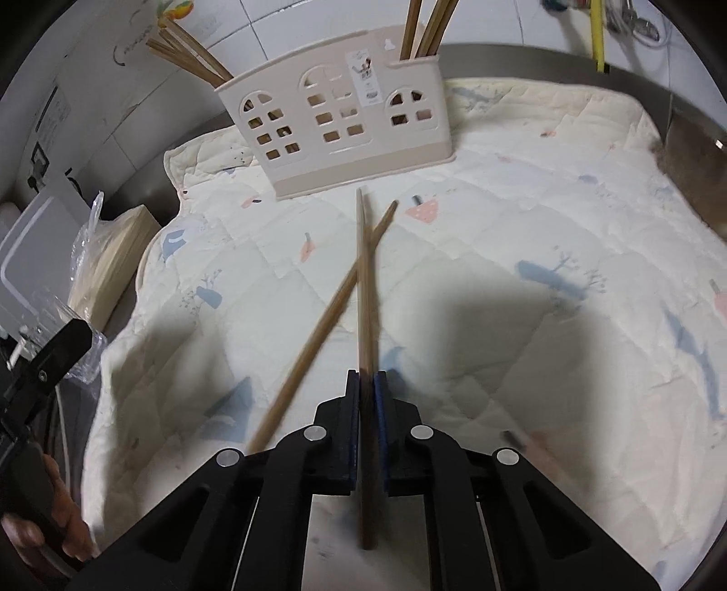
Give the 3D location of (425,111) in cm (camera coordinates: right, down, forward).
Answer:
(5.5, -17.0, 19.3)

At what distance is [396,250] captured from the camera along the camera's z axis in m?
0.182

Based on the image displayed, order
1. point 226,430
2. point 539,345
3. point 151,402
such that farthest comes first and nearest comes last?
1. point 151,402
2. point 226,430
3. point 539,345

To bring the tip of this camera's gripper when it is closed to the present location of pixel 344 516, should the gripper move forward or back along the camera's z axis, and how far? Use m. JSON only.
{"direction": "back", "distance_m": 0.030}

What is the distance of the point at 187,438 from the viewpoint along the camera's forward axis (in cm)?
14.1

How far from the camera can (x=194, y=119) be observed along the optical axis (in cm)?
29.7

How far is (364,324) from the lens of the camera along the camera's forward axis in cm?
14.9

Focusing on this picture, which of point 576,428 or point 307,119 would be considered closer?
point 576,428

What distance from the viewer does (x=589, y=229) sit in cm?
14.6

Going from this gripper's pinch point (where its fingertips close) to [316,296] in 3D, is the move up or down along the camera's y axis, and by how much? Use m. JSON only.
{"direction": "up", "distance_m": 0.045}

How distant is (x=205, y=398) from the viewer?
6.13 inches

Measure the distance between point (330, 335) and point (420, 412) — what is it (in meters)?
0.066

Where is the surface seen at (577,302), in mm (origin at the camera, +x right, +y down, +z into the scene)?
(120, -4, 122)

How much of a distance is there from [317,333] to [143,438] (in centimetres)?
16.6

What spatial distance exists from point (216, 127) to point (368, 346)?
14.61 inches

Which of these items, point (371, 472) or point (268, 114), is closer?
point (371, 472)

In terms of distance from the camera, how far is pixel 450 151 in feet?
0.750

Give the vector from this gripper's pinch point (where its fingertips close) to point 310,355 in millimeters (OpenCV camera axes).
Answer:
(-30, -11, 22)

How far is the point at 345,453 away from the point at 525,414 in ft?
0.275

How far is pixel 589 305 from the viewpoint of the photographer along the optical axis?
0.389ft

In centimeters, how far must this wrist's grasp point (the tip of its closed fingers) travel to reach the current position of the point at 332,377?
2.1

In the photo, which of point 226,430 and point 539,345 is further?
point 226,430

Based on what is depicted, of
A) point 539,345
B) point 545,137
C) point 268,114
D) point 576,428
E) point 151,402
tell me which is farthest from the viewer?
point 545,137

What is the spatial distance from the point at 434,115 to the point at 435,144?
30 millimetres

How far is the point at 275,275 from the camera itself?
0.203m

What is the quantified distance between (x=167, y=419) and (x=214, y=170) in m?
0.337

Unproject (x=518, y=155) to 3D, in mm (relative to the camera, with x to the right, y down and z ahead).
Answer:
(155, -154, 217)
